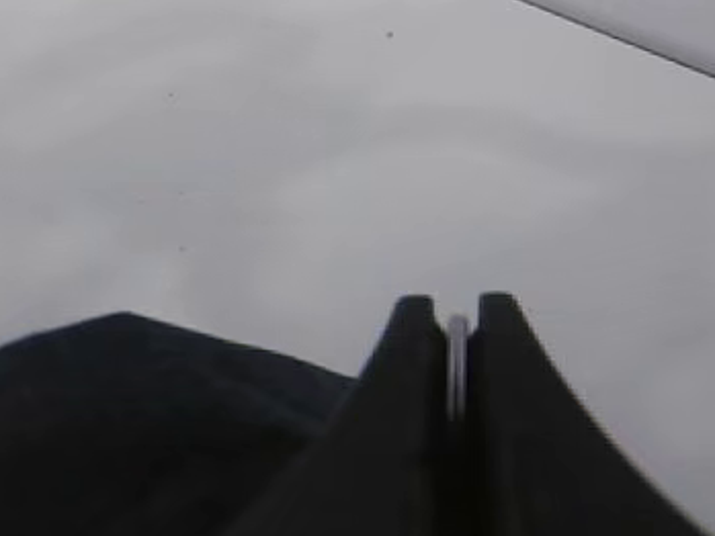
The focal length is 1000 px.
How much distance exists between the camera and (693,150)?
308mm

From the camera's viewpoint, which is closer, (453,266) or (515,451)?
(515,451)

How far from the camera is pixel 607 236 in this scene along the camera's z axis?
303 millimetres

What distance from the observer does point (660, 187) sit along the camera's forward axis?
0.306 m

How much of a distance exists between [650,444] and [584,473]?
20.0cm

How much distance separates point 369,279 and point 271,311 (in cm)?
3.3

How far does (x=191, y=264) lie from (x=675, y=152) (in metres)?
0.164

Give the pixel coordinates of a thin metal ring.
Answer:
(457,361)

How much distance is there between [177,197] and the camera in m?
0.365

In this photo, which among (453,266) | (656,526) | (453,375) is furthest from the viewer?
(453,266)

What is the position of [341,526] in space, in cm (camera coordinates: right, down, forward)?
(-0.1, 1.8, 7.6)

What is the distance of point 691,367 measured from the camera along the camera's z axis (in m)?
0.275

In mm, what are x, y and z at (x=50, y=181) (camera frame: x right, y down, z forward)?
(-114, -33, 389)

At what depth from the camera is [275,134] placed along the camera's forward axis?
36.6cm

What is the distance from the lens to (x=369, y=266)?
0.325 m

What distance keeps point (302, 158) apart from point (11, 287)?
0.109m

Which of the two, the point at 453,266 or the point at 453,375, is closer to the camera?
the point at 453,375

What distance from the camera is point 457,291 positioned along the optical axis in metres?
0.310
